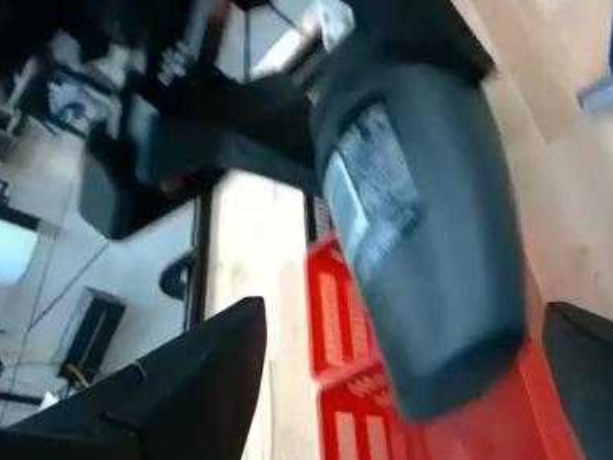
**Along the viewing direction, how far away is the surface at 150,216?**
20.1cm from the camera.

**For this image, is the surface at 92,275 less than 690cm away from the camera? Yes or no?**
Yes

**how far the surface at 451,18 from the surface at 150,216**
~13.0cm

